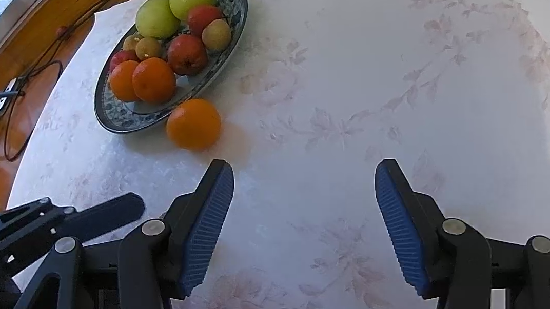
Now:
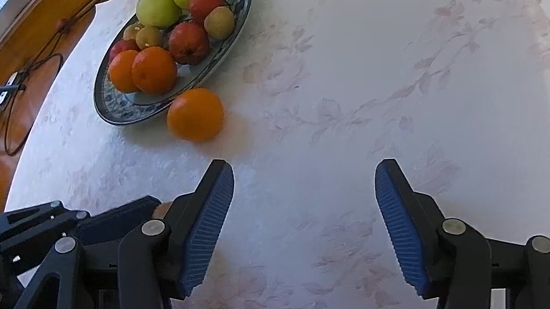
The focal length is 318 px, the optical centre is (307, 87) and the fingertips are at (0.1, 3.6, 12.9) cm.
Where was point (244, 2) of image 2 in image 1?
[240, 15]
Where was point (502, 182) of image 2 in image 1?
[491, 189]
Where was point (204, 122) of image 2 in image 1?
[202, 130]
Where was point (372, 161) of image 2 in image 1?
[364, 168]
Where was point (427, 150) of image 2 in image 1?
[417, 159]
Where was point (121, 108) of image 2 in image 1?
[122, 117]
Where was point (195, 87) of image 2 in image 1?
[193, 98]
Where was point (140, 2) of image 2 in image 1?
[139, 12]
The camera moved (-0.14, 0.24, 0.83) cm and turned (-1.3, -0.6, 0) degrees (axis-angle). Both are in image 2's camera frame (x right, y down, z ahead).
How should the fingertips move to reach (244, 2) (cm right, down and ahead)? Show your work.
Same point in image 1: (240, 15)
Lens distortion: small
With the camera's turn undone = (240, 15) rotated by (1.3, 0.6, 0) degrees = (243, 8)
Disparity in y = 8 − 2 = 6 px, too small to triangulate
Depth ≈ 24.3 cm
Right of the camera ≈ -5.0 cm
Down from the camera ≈ -6.8 cm
From the fingertips = (right, down, depth) − fingertips = (-5.0, -6.8, 24.3) − (0.1, 3.6, 12.9) = (-5.1, -10.4, 11.4) cm
Would the fingertips close on that exact spot? no
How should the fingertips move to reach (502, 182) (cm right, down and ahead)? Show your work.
Same point in image 1: (491, 189)
Lens distortion: too large to triangulate
Depth ≈ 11.8 cm
Right of the camera ≈ 8.8 cm
Down from the camera ≈ 4.3 cm
From the fingertips = (right, down, depth) − fingertips = (8.8, 4.3, 11.8) − (0.1, 3.6, 12.9) = (8.7, 0.7, -1.1) cm
Would the fingertips close on that exact spot? no
